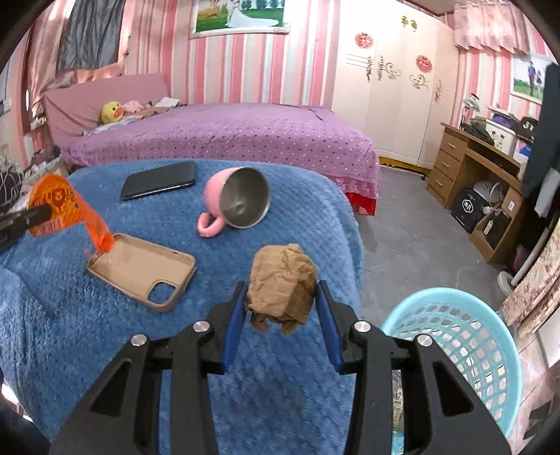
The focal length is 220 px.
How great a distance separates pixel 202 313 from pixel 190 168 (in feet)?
0.98

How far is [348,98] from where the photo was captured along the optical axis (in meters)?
1.89

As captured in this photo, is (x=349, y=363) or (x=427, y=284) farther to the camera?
(x=427, y=284)

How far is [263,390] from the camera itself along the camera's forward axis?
0.13 metres

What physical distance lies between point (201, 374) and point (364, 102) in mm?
2492

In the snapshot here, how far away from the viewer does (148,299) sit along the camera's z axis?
0.18 m

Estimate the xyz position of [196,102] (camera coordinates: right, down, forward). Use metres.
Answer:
(-1.187, -1.792, 2.486)

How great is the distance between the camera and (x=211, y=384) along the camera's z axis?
0.13 metres

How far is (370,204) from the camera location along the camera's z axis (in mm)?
1024

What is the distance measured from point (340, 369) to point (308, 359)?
10.7cm

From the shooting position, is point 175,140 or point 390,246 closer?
point 175,140

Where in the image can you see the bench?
(70, 315)

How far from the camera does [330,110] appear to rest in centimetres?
202.0

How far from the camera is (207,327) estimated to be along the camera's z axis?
72 millimetres

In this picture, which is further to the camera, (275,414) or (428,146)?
(428,146)

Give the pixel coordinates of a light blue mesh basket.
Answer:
(455, 332)

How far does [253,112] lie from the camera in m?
1.42

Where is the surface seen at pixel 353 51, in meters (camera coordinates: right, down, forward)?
(0.749, -1.833, 1.563)

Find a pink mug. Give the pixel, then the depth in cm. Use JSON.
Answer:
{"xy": [234, 203], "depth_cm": 32.2}

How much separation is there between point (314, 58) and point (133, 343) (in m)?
3.06

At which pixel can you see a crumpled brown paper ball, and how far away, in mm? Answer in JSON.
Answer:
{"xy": [280, 283], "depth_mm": 108}
